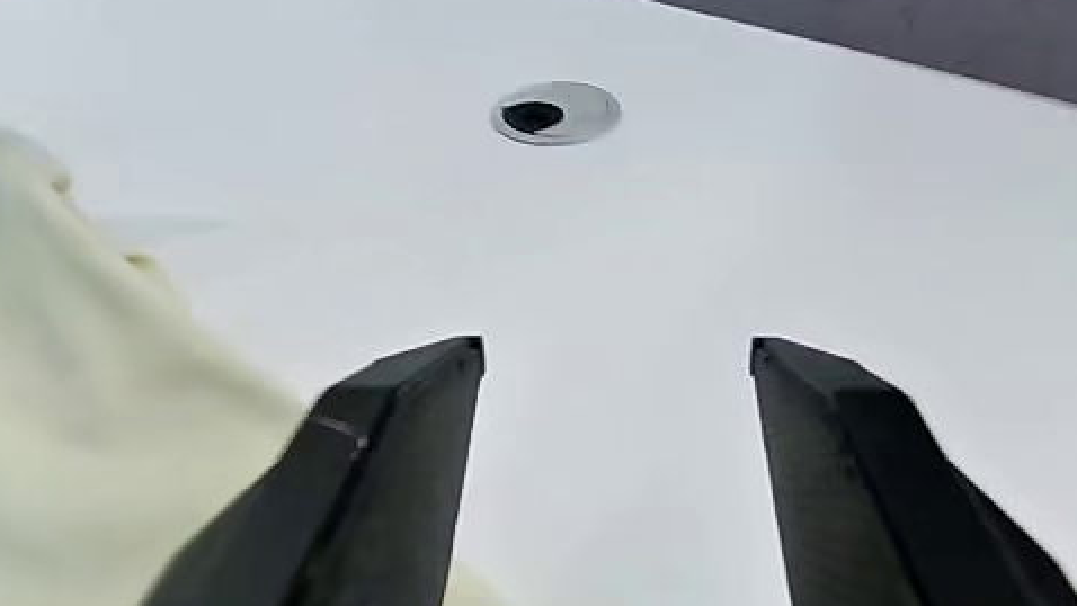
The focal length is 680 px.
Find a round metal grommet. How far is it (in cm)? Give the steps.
Pixel: (550, 113)
Opposite edges: (492, 113), (620, 113)
Apparent size = 620 - 492 = 128 px
Physical size ≈ 6.2 cm
Distance = focal length · physical size / apparent size = 680 · 6.2 / 128 = 32.9 cm
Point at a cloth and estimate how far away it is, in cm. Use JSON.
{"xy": [79, 429], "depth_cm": 18.5}
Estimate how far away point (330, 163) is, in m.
0.30
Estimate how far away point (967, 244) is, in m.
0.25
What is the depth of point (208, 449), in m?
0.18
